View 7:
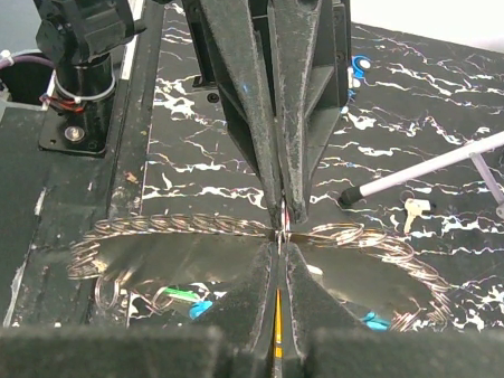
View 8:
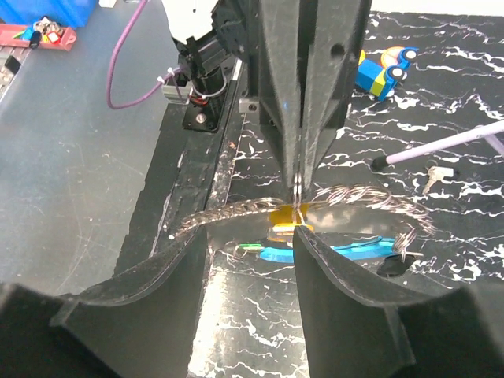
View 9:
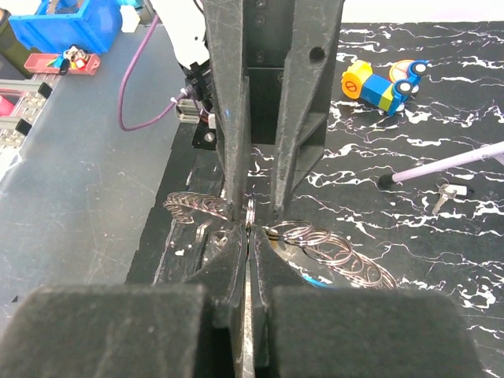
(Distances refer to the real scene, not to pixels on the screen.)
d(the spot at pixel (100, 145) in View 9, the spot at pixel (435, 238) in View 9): 0.65 meters.
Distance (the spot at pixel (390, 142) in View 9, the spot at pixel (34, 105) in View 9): 0.81 meters.
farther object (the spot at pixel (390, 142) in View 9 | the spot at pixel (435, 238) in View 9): The spot at pixel (390, 142) in View 9.
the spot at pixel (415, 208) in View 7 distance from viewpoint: 0.56 meters.
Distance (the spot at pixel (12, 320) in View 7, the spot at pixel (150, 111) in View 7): 0.28 meters.
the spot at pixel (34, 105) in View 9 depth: 0.75 meters.
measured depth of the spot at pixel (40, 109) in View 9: 0.74 meters.
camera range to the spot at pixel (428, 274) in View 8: 0.45 meters.
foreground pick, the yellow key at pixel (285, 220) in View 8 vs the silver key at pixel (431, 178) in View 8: The yellow key.
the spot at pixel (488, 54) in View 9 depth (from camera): 0.57 meters.
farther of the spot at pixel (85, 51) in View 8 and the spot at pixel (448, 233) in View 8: The spot at pixel (85, 51) in View 8.
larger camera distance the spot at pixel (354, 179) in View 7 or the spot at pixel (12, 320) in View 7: The spot at pixel (354, 179) in View 7.
